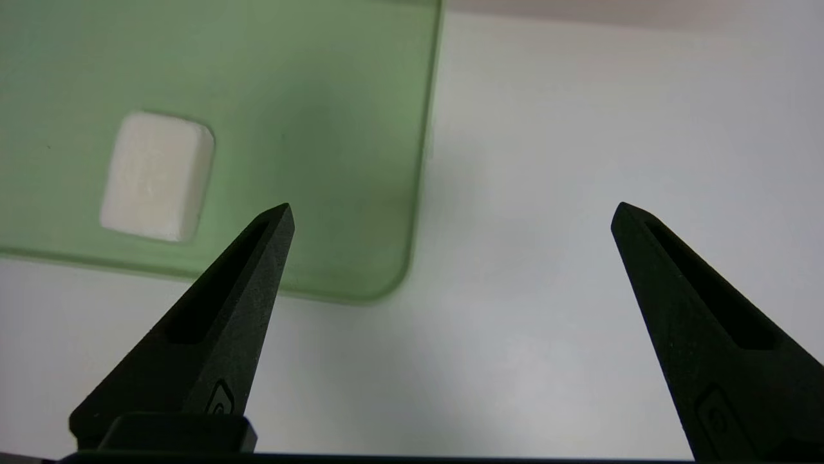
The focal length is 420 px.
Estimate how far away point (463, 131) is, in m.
0.311
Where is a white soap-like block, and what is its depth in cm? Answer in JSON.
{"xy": [164, 145], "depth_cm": 28.8}
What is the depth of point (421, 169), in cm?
30.8
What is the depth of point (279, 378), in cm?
30.2
